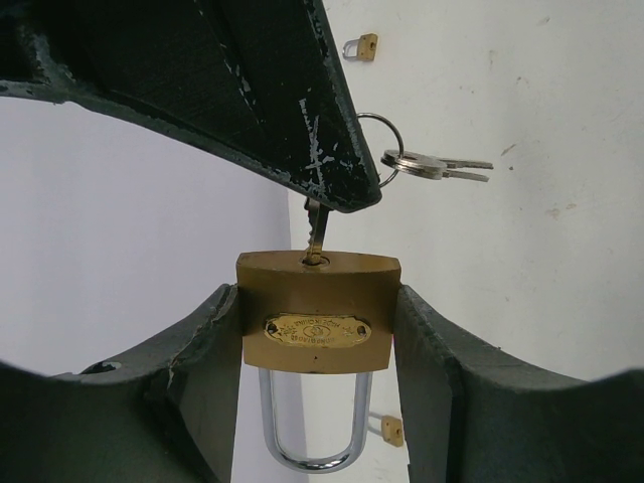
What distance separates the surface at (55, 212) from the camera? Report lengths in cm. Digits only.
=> 59.6
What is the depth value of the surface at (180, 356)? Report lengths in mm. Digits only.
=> 80
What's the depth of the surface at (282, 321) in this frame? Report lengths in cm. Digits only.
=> 13.4
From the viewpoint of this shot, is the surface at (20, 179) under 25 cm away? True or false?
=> false
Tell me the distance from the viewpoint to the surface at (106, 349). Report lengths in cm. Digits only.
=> 60.2
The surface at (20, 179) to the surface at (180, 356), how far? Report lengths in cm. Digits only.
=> 66.5
